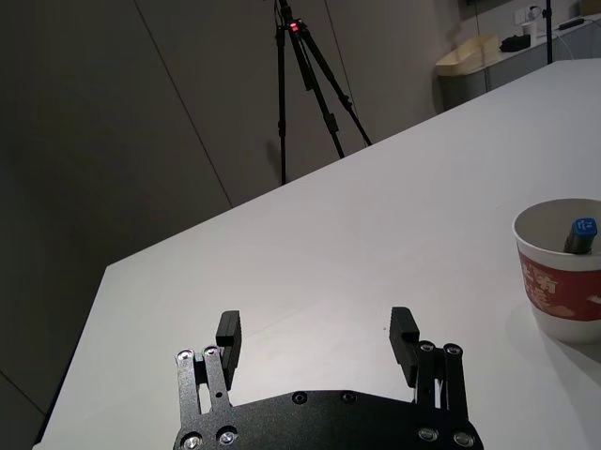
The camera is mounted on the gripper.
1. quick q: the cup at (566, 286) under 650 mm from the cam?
Yes.
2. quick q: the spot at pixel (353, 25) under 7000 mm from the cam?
Yes.
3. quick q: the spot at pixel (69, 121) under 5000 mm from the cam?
Yes.
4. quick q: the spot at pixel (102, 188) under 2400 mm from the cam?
No.
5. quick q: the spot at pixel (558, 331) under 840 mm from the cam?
Yes.
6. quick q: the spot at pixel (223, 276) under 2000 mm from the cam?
Yes.
